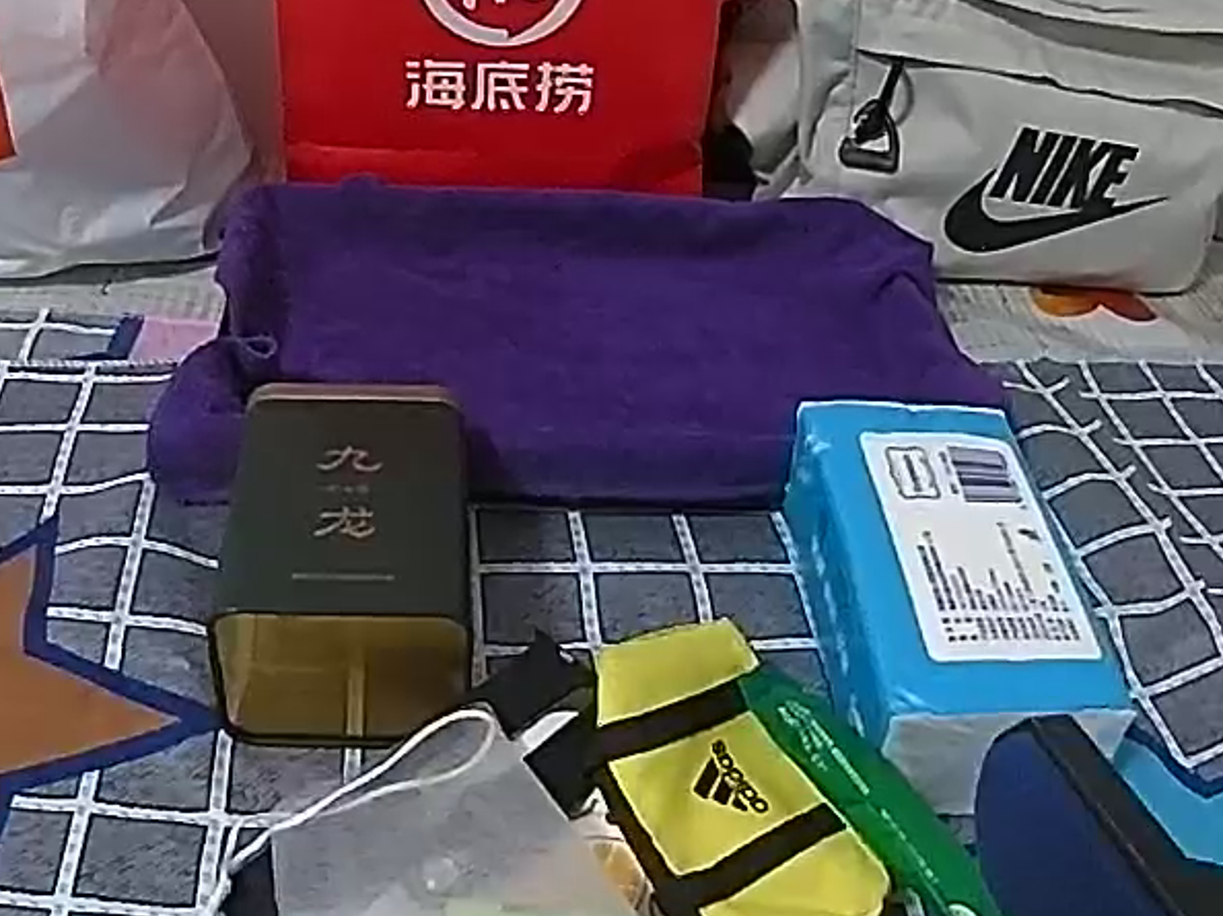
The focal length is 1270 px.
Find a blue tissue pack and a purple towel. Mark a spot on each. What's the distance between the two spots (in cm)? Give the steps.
Blue tissue pack: pixel (946, 591), depth ~ 38.8 cm
Purple towel: pixel (626, 350), depth ~ 60.0 cm
Difference in the image plane ~ 11.3 cm
Depth difference = 60.0 - 38.8 = 21.2 cm
Distance = sqrt(difference in the image plane**2 + depth difference**2) = sqrt(11.3**2 + 21.2**2) = 24.0 cm
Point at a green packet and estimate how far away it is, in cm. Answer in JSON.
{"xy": [855, 779], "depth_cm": 34.2}
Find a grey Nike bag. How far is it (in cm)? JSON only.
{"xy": [1038, 118], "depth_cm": 63.2}
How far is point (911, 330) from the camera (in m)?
0.586
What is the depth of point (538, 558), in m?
0.480
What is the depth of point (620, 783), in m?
0.332
